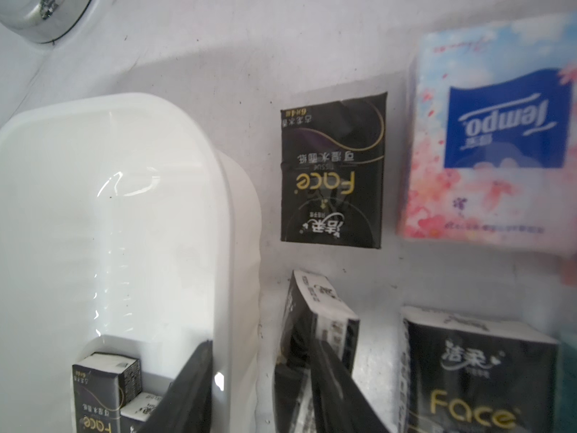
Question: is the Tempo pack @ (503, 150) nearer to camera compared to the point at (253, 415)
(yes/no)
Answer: yes

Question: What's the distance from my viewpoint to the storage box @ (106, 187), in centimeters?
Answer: 16.5cm

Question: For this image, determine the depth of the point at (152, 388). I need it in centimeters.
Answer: 16.8cm

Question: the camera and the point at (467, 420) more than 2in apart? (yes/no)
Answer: yes

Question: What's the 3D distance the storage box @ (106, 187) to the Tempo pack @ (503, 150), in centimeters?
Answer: 21.8cm

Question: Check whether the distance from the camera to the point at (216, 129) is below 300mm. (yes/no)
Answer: yes

